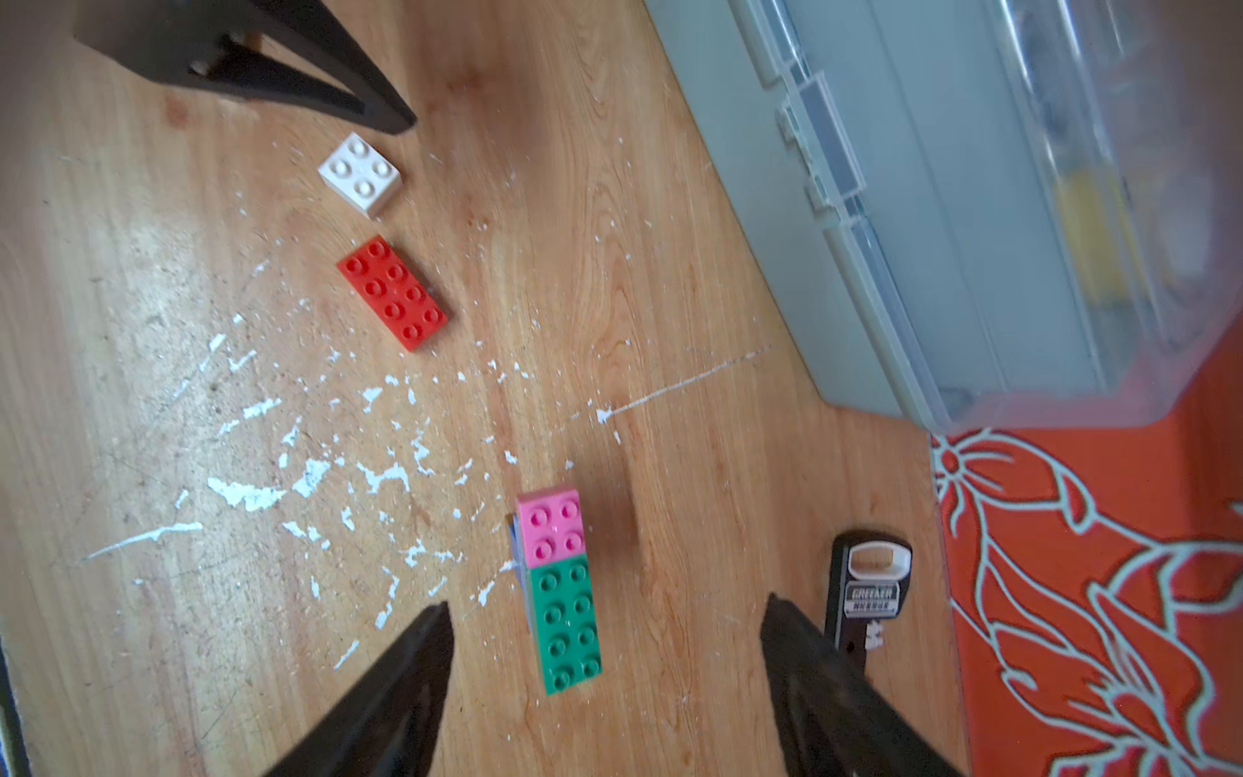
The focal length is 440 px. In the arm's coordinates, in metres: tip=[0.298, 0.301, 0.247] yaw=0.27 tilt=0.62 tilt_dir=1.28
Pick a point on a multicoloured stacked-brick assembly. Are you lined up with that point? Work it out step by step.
Multicoloured stacked-brick assembly: at (546, 529)
Where the gripper would land if it went straight down: (495, 471)
Error right in the image ≈ 0.016 m
Error up in the image ≈ -0.015 m
Image right, in the arm's axes = (cos(yaw), sin(yaw)) = (cos(0.27), sin(0.27)) = (0.964, 0.267)
Image up, in the arm's axes = (-sin(yaw), cos(yaw)) = (-0.267, 0.964)
Move = error right × image right + error up × image up = 0.016 × (0.964, 0.267) + (-0.015) × (-0.267, 0.964) = (0.019, -0.010) m
Target = tip + move = (0.298, 0.301) + (0.019, -0.010) = (0.317, 0.291) m
Distance to move = √(0.019² + (-0.010)²) = 0.021 m
Lined up (within 0.02 m)? 0.021 ≥ 0.02, so no
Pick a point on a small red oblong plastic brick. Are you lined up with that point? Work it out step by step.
Small red oblong plastic brick: at (382, 279)
Where the gripper would land if it went straight down: (495, 471)
Error right in the image ≈ -0.074 m
Error up in the image ≈ 0.117 m
Image right, in the arm's axes = (cos(yaw), sin(yaw)) = (cos(0.27), sin(0.27)) = (0.964, 0.267)
Image up, in the arm's axes = (-sin(yaw), cos(yaw)) = (-0.267, 0.964)
Move = error right × image right + error up × image up = -0.074 × (0.964, 0.267) + 0.117 × (-0.267, 0.964) = (-0.103, 0.093) m
Target = tip + move = (0.298, 0.301) + (-0.103, 0.093) = (0.195, 0.394) m
Distance to move = √((-0.103)² + 0.093²) = 0.139 m
Lined up (within 0.02 m)? 0.139 ≥ 0.02, so no
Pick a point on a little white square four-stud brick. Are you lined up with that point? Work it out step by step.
Little white square four-stud brick: at (356, 171)
Where the gripper would land if it went straight down: (495, 471)
Error right in the image ≈ -0.090 m
Error up in the image ≈ 0.177 m
Image right, in the arm's axes = (cos(yaw), sin(yaw)) = (cos(0.27), sin(0.27)) = (0.964, 0.267)
Image up, in the arm's axes = (-sin(yaw), cos(yaw)) = (-0.267, 0.964)
Move = error right × image right + error up × image up = -0.090 × (0.964, 0.267) + 0.177 × (-0.267, 0.964) = (-0.134, 0.147) m
Target = tip + move = (0.298, 0.301) + (-0.134, 0.147) = (0.164, 0.448) m
Distance to move = √((-0.134)² + 0.147²) = 0.199 m
Lined up (within 0.02 m)? 0.199 ≥ 0.02, so no
